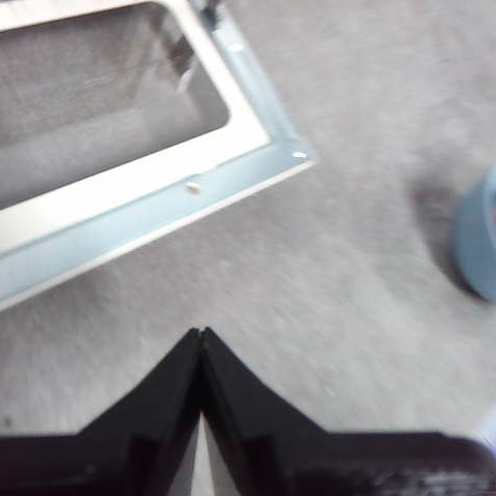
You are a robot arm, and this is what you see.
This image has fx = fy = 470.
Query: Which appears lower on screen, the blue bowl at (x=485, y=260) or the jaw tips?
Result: In the camera image, the jaw tips appear lower than the blue bowl at (x=485, y=260).
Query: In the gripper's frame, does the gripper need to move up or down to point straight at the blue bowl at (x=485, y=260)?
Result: You'd move down.
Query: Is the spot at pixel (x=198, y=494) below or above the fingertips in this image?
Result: The spot at pixel (x=198, y=494) appears below the fingertips in the image.
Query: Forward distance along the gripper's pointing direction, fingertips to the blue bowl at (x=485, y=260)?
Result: 19.7 centimeters from the fingertips.
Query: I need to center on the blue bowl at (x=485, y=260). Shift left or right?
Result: The blue bowl at (x=485, y=260)? right.
